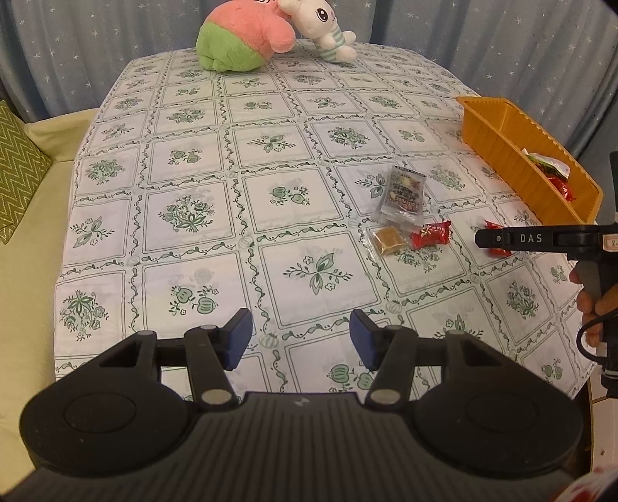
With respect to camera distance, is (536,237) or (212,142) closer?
(536,237)

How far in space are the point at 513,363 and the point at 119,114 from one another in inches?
19.73

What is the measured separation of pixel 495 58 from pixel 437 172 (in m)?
0.82

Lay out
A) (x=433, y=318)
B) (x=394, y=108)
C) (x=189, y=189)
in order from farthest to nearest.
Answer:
(x=394, y=108), (x=189, y=189), (x=433, y=318)

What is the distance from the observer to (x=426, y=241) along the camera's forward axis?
25.2 centimetres

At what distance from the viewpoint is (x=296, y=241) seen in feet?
0.82

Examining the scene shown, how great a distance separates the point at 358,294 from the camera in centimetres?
22.6

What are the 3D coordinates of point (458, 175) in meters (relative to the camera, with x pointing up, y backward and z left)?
(0.090, -0.330, -0.206)

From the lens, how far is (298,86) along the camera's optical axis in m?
0.41

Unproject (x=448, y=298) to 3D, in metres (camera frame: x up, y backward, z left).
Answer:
(-0.048, -0.230, -0.131)

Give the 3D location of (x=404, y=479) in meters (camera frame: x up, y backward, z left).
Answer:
(-0.041, -0.036, -0.018)

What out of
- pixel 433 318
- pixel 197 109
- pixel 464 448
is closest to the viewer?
pixel 464 448

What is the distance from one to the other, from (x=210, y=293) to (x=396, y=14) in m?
0.91

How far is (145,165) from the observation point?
0.938 ft

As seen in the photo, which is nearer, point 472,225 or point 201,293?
point 201,293

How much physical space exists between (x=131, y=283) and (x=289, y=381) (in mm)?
148

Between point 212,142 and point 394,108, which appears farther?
point 394,108

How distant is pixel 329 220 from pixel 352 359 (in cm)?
12.8

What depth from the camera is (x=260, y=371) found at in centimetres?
18.5

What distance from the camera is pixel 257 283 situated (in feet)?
0.73

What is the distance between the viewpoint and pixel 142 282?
0.21 metres

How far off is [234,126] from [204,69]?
231mm

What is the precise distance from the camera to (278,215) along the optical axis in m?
0.26
